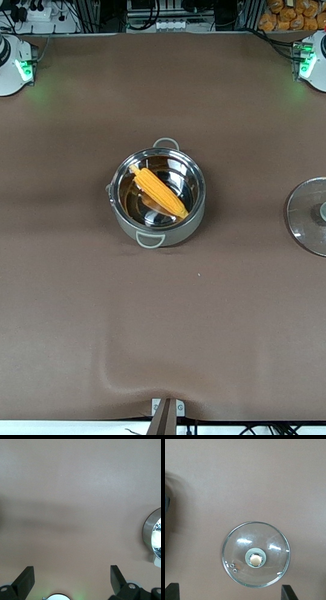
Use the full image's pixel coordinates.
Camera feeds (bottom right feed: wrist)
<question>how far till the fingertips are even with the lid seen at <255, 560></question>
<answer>Looks like 39.3 cm.</answer>
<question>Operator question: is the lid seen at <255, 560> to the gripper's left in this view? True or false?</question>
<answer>False.</answer>
